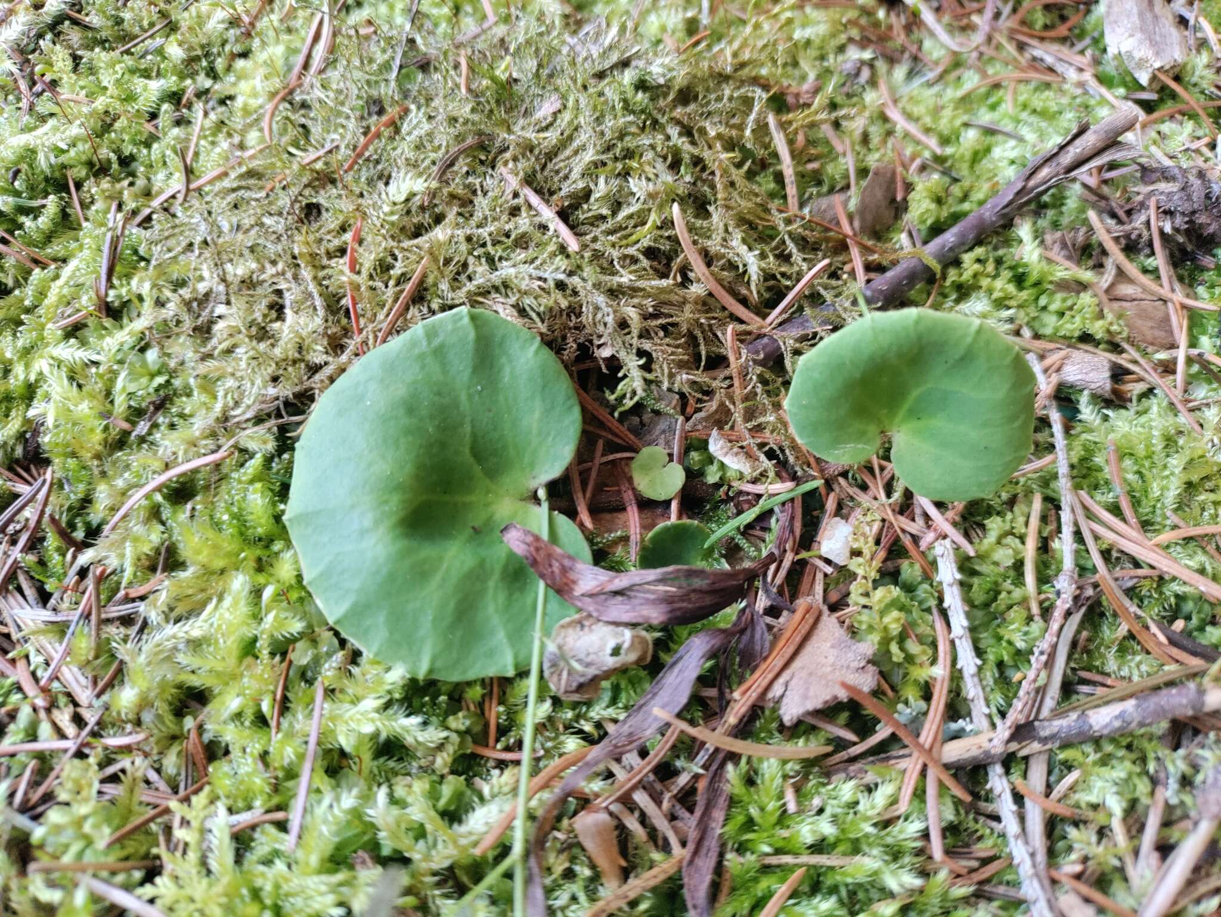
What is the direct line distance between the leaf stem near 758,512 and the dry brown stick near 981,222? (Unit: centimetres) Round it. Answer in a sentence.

I get 4 cm.

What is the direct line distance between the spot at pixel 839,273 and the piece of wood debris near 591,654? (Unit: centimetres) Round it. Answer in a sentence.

I get 5 cm.

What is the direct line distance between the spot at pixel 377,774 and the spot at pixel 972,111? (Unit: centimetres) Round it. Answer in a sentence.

I get 10 cm.

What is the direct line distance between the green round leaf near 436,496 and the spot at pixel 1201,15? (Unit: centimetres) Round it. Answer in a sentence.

I get 11 cm.

